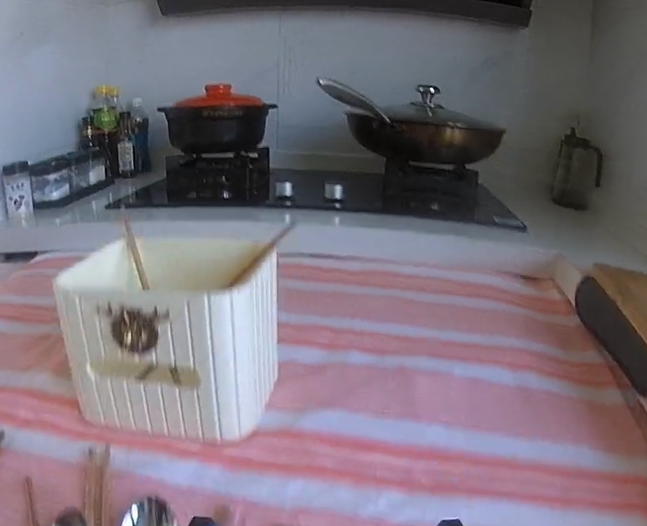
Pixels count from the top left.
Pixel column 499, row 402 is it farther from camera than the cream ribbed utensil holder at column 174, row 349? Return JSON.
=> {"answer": true}
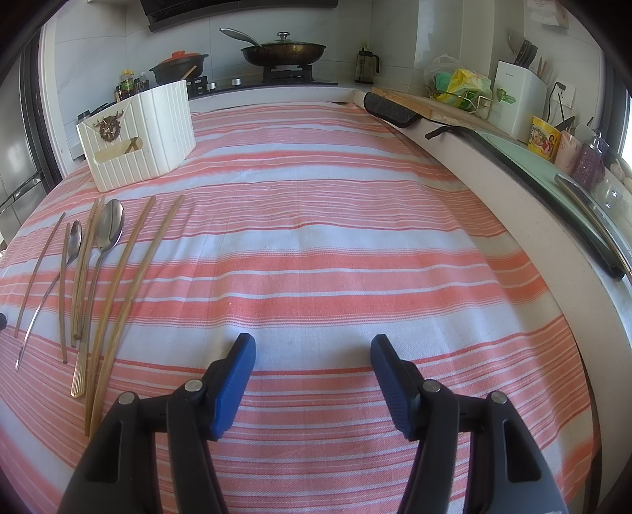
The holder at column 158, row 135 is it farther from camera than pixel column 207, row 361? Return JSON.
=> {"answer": true}
